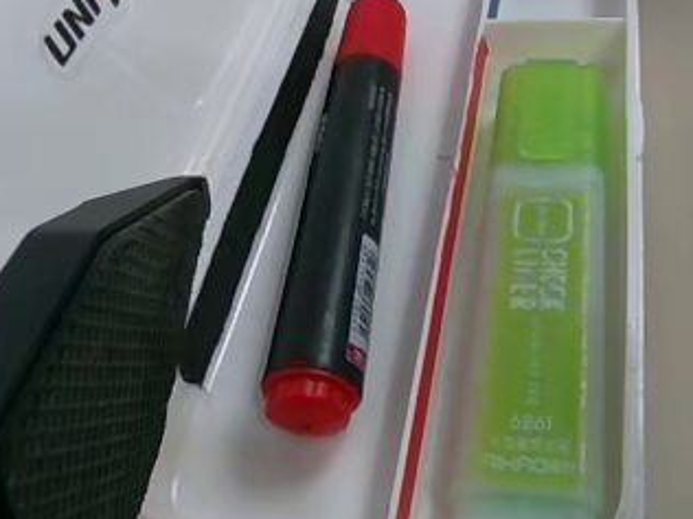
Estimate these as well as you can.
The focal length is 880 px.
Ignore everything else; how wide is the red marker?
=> 1.7 cm
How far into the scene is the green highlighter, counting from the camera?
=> 17.5 cm
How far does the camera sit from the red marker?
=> 18.6 cm
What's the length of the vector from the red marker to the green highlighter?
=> 4.5 cm
